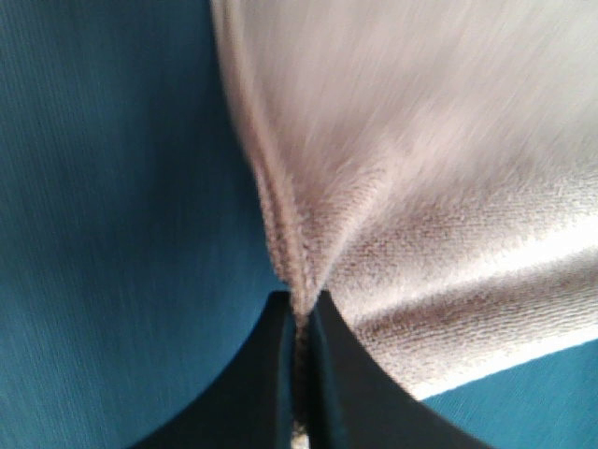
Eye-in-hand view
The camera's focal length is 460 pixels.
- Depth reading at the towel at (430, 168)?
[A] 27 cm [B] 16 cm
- B
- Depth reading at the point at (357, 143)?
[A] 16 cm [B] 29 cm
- A
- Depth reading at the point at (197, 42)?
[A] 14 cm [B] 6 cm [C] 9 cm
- A
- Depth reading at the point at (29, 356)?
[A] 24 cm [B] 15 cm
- B
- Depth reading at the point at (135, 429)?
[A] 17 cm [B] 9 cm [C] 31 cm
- A
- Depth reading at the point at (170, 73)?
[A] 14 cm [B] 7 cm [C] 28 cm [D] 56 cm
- A
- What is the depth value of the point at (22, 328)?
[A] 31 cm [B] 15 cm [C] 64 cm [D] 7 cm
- B
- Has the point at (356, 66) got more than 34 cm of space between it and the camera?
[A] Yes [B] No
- B
